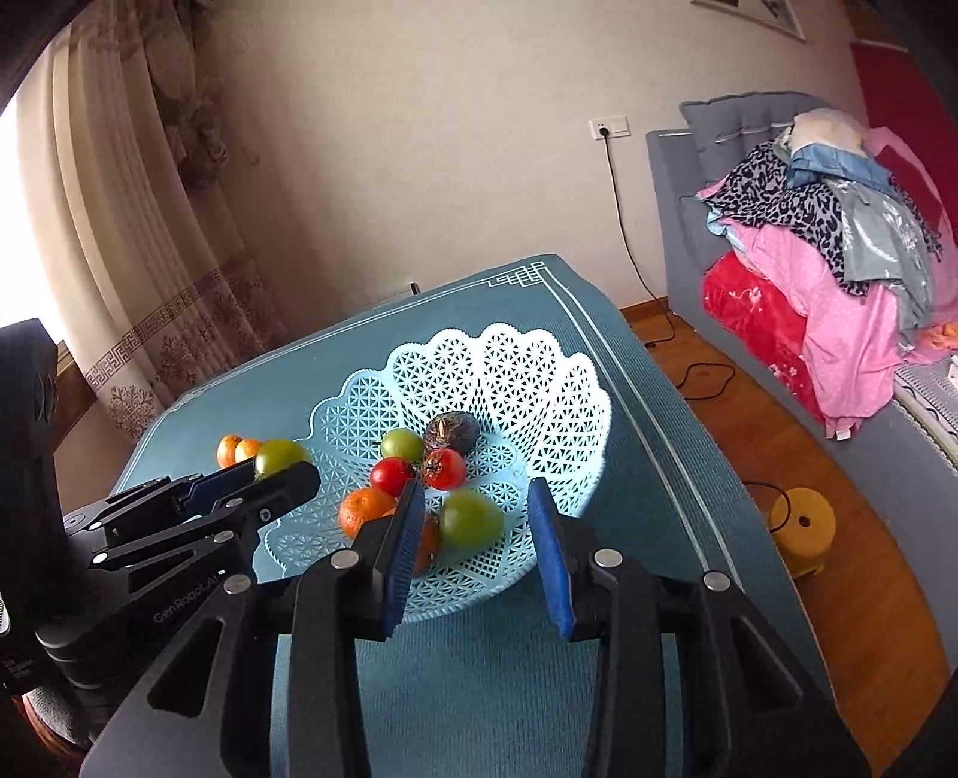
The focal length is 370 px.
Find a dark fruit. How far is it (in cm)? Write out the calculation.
Position in the image: (454, 430)
Edge pixels: (426, 429), (477, 435)
Size in pixels = √((477 − 426)² + (435 − 429)²) = 51 px
Actual size ≈ 3.6 cm
Distance from the camera = focal length × actual size / size in pixels = 370 × 3.6 / 51 = 26.1 cm
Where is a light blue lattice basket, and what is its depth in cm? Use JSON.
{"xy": [540, 406], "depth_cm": 23.8}
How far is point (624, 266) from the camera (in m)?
1.482
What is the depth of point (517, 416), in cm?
25.2
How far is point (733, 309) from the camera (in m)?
1.064
